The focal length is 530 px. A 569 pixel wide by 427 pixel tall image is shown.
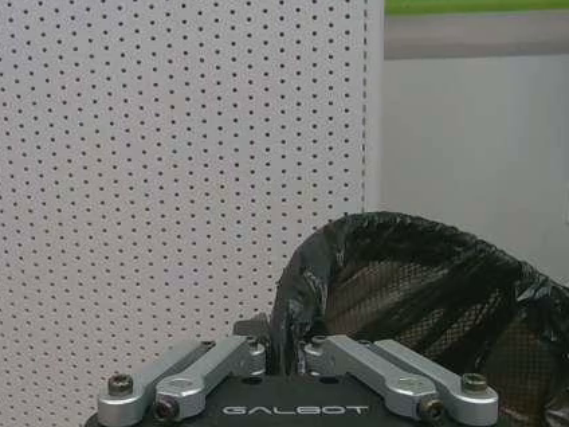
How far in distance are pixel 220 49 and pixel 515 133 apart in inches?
30.06

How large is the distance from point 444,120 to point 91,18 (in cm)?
76.1

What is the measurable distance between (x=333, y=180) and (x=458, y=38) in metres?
0.636

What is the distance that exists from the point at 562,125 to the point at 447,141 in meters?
0.231

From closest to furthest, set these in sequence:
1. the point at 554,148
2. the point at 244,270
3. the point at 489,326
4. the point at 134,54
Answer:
1. the point at 489,326
2. the point at 134,54
3. the point at 244,270
4. the point at 554,148

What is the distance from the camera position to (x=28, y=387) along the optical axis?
0.633m

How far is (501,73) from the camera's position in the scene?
1.071m

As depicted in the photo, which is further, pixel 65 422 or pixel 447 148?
pixel 447 148

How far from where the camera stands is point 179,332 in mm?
618

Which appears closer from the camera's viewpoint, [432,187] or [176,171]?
[176,171]

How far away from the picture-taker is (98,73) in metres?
0.558

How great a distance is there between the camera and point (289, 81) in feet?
1.841

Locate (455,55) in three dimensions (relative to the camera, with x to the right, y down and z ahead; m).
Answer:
(0.339, -0.314, 1.063)

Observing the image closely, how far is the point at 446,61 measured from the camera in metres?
1.065

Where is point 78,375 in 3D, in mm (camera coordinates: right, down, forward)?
(-252, 198, 629)

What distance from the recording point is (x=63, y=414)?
640mm

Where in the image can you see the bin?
(451,309)

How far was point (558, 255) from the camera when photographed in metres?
1.149
